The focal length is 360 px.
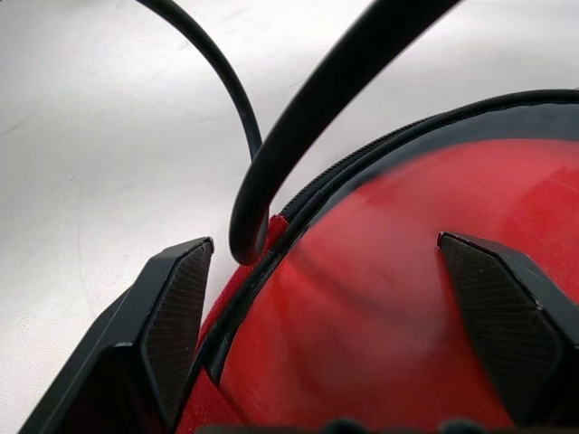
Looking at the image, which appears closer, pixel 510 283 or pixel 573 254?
pixel 510 283

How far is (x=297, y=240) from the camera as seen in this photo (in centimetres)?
10.8

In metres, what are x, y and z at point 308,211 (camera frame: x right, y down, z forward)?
(0.007, -0.002, 0.110)

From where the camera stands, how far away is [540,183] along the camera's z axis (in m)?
0.111

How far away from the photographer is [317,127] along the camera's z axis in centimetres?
6.1

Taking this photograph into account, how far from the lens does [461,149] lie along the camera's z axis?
12.0cm

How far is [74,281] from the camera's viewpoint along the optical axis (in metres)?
0.132

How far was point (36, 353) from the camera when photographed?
118mm

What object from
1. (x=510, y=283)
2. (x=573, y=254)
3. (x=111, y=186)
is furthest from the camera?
(x=111, y=186)

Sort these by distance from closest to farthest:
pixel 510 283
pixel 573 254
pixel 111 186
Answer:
pixel 510 283, pixel 573 254, pixel 111 186

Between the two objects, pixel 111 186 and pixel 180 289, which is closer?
pixel 180 289

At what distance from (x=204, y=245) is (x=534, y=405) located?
7.7 centimetres

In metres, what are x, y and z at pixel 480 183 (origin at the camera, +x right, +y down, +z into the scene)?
(0.063, -0.011, 0.114)

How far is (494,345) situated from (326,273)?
0.044 m

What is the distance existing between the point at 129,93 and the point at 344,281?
6.29 inches

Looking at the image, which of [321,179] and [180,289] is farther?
[321,179]

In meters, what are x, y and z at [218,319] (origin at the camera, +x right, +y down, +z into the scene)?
(-0.018, 0.028, 0.098)

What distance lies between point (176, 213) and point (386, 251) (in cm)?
8.4

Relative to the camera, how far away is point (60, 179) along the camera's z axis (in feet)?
0.540

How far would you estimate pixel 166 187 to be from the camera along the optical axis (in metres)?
0.152

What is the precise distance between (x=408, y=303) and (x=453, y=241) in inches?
0.82

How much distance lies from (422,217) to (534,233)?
32mm

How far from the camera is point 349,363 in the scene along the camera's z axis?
0.091 m
